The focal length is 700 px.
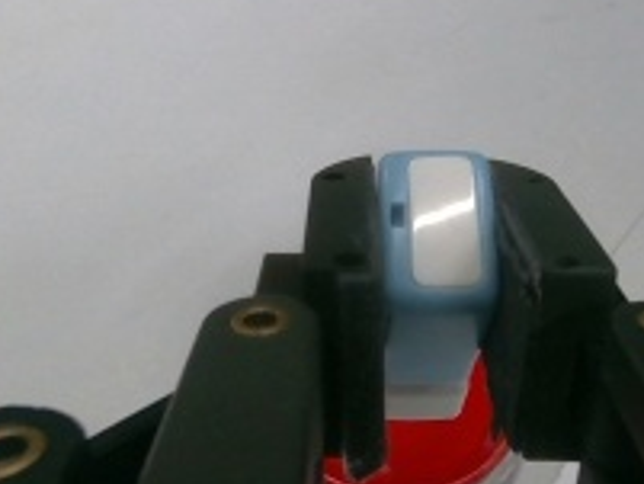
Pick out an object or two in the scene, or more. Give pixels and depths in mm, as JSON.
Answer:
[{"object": "dish", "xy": [414, 469], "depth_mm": 163}]

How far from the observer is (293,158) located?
0.244 m

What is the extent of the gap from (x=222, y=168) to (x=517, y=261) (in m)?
0.162

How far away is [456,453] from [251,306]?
104 mm

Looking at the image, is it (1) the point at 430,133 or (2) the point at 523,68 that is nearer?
(1) the point at 430,133

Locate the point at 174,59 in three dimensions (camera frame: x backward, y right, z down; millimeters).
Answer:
(-270, -54, -68)

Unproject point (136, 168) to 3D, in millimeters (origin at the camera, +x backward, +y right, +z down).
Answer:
(-234, -60, -24)

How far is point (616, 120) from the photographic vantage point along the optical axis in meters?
0.274

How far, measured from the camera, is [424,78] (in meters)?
0.278

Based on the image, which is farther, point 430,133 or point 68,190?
point 430,133

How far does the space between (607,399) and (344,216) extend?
42 millimetres

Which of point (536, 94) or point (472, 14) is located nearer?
point (536, 94)

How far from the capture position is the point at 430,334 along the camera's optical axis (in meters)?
0.100

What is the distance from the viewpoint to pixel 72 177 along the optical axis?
229 mm

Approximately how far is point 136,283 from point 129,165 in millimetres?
47

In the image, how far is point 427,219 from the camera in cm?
10.0

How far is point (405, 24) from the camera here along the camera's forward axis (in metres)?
0.299

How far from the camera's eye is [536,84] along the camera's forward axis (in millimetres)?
282
